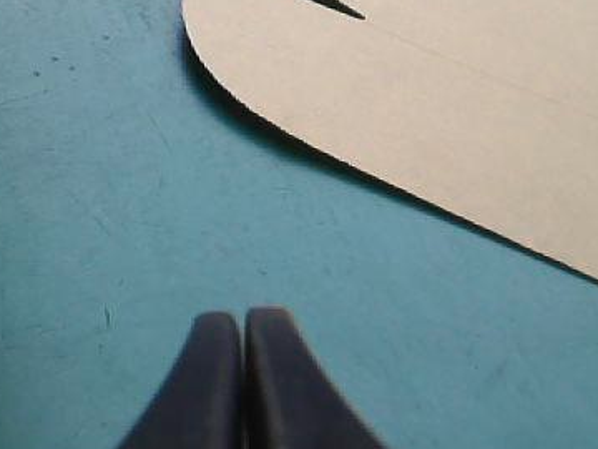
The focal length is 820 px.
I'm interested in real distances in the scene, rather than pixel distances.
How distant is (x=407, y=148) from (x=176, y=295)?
0.136 m

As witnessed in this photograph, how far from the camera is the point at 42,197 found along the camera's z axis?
0.335 meters

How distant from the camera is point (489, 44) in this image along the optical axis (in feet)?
1.470

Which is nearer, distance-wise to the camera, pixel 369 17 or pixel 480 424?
pixel 480 424

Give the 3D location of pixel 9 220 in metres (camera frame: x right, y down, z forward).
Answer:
(-0.117, -0.001, 0.325)

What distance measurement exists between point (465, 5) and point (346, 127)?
13.2cm

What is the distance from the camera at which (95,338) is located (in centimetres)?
29.9

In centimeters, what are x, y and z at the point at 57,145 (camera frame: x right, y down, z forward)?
(-10.7, -3.5, 35.5)

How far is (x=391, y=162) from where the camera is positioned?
380 mm

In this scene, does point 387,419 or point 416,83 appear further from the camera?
point 416,83

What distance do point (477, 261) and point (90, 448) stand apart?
0.564ft

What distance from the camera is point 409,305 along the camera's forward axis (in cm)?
33.2

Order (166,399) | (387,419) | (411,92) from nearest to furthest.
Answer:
(166,399) → (387,419) → (411,92)

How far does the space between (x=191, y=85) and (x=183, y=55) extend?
23 millimetres

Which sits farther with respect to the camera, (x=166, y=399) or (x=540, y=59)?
(x=540, y=59)

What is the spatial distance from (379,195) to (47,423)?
0.169 meters

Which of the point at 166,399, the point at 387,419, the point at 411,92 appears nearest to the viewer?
the point at 166,399

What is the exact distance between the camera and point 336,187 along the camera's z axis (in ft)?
1.200

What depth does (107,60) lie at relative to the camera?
0.394m

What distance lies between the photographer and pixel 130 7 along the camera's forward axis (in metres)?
0.424

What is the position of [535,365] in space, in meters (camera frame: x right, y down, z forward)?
(0.088, 0.052, 0.325)

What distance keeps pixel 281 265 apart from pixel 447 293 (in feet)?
0.221

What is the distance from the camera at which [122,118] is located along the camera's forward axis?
0.371 meters
